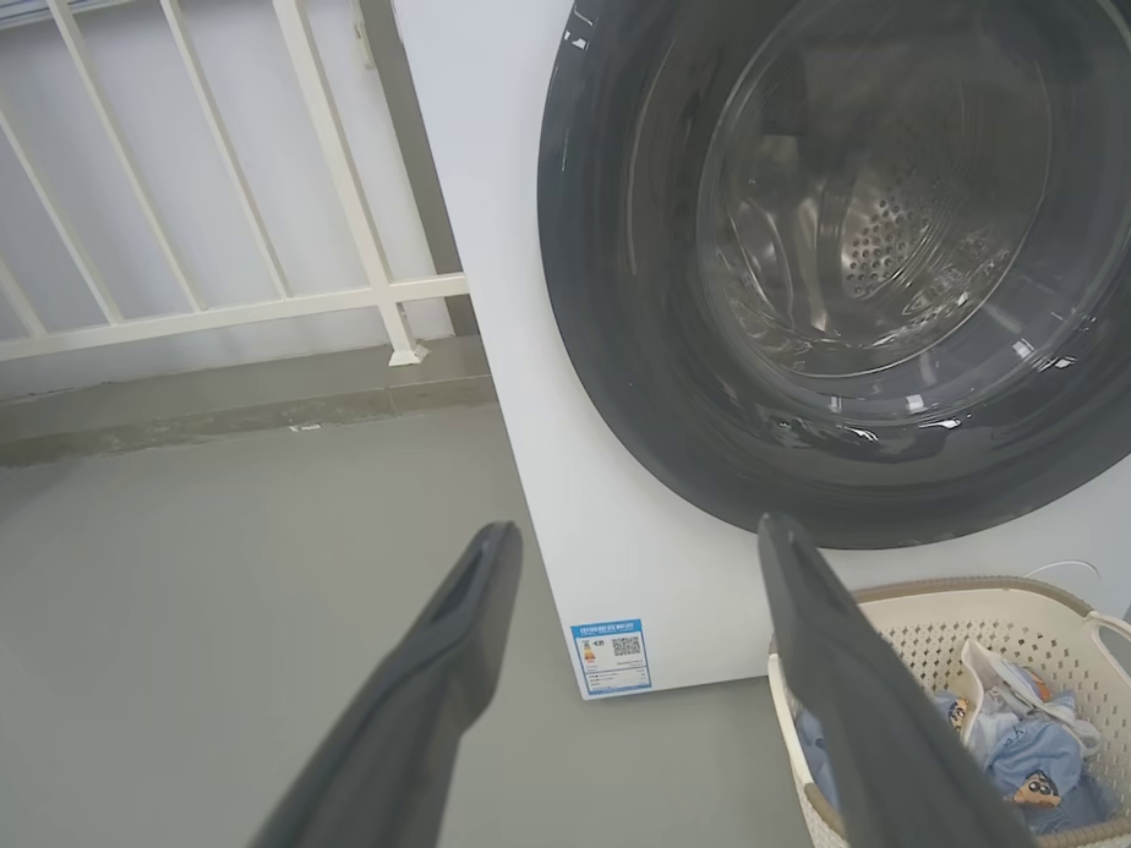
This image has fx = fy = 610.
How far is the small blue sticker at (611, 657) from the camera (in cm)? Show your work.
Real span ≈ 6.3 cm
Edges: (579, 662), (645, 652)
Span in pixels = √((645 - 579)² + (662 - 652)²) = 67 px
Distance from the camera = focal length · real span / span in pixels = 610 · 6.3 / 67 = 57.4 cm
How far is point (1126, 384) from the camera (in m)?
0.42
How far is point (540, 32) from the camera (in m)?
0.32
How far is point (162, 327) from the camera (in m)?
1.03
